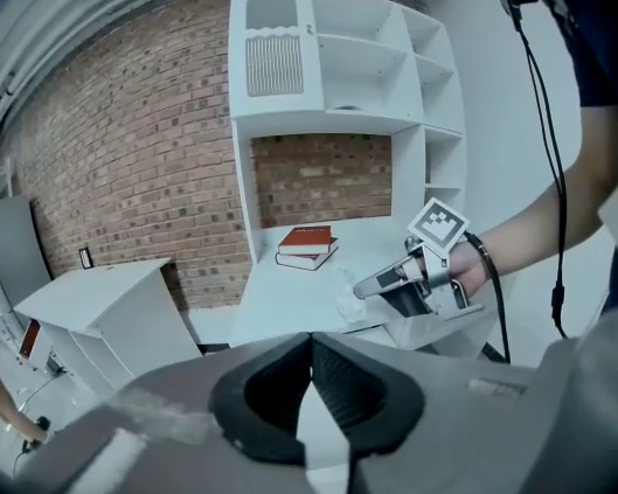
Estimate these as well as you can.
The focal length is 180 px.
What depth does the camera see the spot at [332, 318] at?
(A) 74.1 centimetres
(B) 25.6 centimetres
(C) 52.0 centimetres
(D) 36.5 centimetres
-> D
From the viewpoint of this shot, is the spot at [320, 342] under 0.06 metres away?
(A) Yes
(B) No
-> B
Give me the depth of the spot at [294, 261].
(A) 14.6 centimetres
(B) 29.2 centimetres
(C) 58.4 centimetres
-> C
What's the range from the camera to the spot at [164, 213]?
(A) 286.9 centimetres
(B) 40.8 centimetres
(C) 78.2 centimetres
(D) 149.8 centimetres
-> C
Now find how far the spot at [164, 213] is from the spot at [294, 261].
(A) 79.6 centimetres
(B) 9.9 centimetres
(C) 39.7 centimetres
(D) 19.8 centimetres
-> A
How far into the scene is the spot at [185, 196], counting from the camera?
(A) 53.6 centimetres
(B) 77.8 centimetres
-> B
